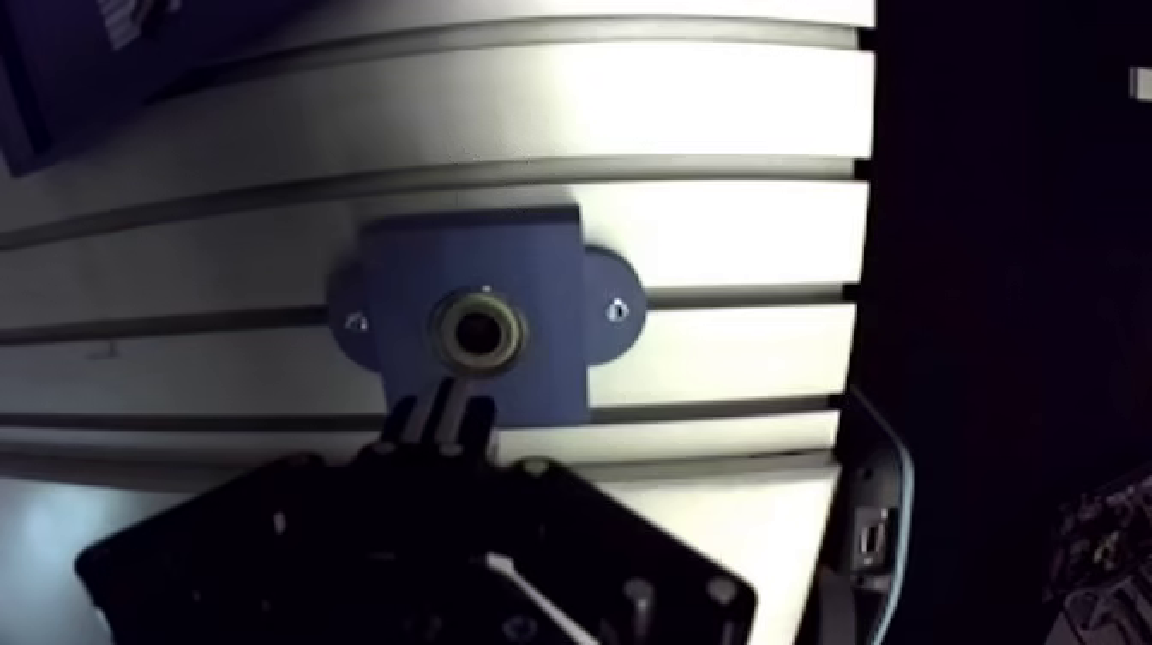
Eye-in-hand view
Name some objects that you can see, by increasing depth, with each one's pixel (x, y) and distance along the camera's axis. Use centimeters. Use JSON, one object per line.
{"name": "blue mounting block", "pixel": [513, 304], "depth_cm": 22.0}
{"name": "black electronic device", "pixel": [854, 594], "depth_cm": 30.4}

